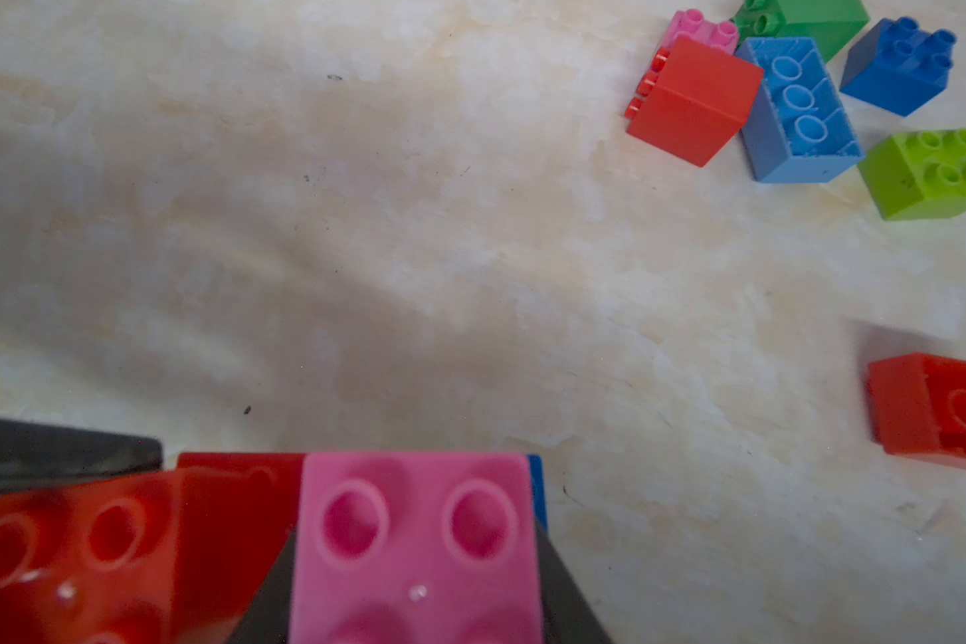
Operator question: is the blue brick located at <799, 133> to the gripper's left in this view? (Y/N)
N
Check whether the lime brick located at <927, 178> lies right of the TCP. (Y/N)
Y
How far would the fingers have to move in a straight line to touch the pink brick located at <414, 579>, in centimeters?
3.8
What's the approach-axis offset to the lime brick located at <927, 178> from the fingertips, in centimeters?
12.1
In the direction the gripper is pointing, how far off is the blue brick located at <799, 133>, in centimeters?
13.5
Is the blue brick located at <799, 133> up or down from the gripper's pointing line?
up
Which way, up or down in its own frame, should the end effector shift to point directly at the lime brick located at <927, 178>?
up
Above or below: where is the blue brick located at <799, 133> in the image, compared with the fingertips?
above
